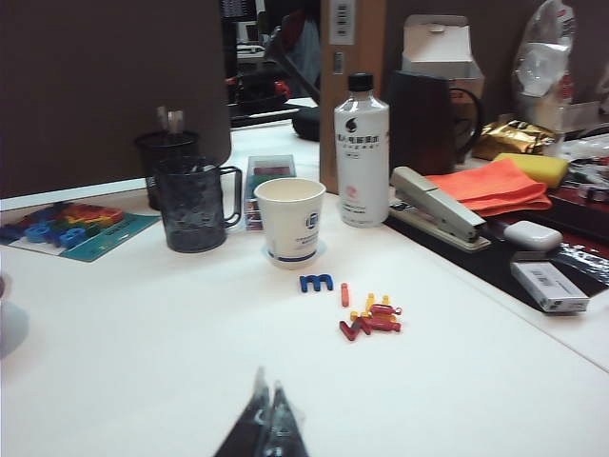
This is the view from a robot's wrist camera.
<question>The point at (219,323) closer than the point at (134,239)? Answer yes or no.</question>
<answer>yes</answer>
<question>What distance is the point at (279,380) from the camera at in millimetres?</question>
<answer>about 329 mm</answer>
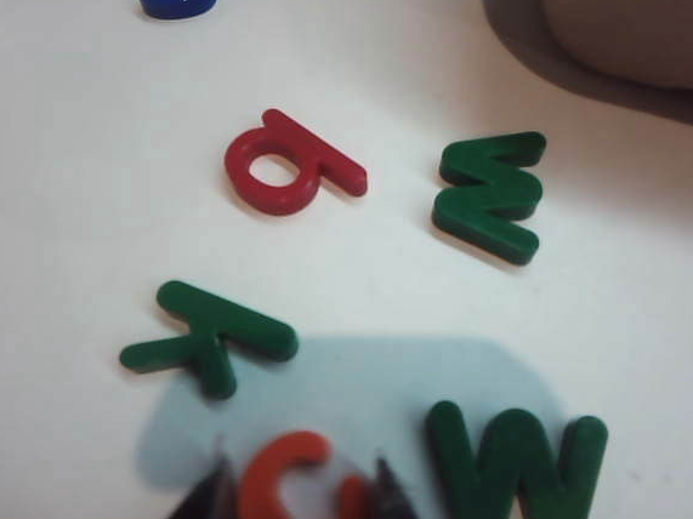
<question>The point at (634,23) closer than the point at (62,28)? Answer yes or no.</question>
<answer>yes</answer>
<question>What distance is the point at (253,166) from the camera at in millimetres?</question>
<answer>about 135 mm</answer>
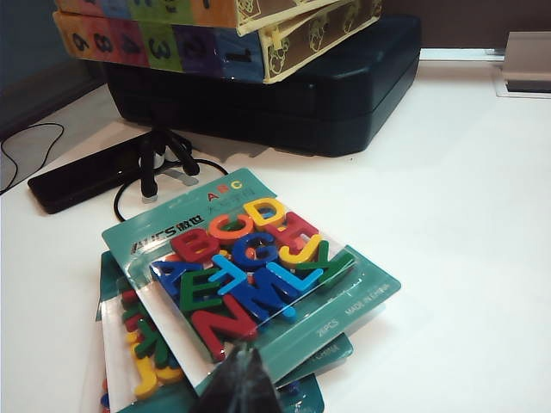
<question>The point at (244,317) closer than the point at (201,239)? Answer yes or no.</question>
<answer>yes</answer>
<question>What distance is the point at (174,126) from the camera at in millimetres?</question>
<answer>about 511 mm</answer>
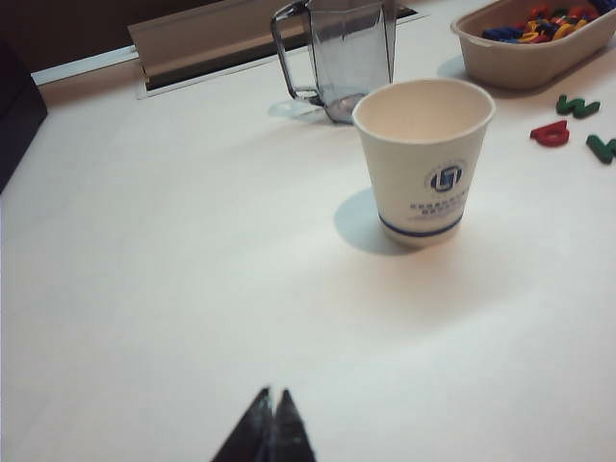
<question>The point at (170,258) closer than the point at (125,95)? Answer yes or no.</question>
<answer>yes</answer>
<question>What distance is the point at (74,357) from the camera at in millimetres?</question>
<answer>about 260 mm</answer>
